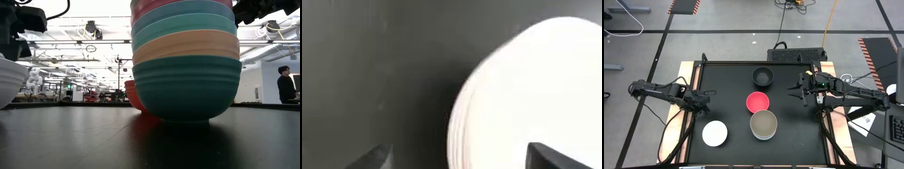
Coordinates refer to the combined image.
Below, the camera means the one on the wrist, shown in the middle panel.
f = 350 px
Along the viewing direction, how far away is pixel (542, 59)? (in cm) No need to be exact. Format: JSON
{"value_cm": 21}

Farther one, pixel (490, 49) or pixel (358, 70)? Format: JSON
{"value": "pixel (490, 49)"}

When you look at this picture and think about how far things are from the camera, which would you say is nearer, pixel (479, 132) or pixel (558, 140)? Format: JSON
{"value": "pixel (479, 132)"}

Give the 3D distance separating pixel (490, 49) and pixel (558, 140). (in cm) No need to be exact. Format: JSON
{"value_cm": 9}

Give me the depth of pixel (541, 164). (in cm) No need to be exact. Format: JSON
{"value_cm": 9}

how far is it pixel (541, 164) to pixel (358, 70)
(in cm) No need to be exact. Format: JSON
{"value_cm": 16}

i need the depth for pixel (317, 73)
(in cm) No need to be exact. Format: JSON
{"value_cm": 21}

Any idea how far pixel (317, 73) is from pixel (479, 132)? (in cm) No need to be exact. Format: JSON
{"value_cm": 10}

